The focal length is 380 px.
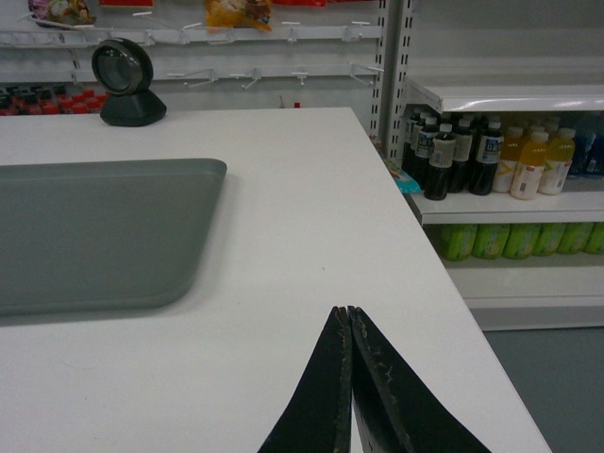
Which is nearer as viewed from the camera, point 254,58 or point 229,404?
point 229,404

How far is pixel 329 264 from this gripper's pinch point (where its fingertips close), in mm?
212

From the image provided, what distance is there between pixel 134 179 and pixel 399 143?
1.020m

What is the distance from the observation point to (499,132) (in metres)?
1.043

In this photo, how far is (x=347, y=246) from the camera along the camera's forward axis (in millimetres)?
336

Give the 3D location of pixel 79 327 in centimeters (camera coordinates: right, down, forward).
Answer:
(-15.3, 6.5, 25.1)

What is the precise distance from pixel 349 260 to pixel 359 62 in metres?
1.009

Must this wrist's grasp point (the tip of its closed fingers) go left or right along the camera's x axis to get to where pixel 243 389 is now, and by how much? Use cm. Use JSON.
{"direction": "left", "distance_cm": 4.5}

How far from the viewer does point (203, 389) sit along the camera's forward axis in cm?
21.0

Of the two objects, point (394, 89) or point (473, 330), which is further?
point (394, 89)

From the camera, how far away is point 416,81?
1.084 m

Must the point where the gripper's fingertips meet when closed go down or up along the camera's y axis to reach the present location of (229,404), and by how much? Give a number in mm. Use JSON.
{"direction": "down", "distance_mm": 70}

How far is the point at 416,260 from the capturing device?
317 millimetres

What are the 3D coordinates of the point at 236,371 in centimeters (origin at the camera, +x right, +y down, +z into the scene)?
(-4.2, 8.2, 22.1)

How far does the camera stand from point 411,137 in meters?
1.218

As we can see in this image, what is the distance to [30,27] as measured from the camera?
105.0 cm

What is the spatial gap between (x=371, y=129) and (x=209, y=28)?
0.585 m

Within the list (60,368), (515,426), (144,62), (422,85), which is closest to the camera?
(515,426)

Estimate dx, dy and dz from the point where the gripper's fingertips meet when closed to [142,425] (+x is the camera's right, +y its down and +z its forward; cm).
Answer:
(-9.4, 7.7, 9.1)

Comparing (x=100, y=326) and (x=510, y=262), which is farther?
(x=510, y=262)

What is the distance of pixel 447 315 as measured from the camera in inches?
10.29

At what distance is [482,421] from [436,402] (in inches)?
6.22

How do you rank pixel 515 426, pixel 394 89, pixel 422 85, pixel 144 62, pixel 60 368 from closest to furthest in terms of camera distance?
1. pixel 515 426
2. pixel 60 368
3. pixel 144 62
4. pixel 422 85
5. pixel 394 89

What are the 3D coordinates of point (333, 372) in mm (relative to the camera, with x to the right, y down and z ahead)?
(5, 28, 74)

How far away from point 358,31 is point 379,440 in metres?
1.214

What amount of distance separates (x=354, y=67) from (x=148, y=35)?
1.985 ft

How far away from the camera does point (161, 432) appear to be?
0.619ft
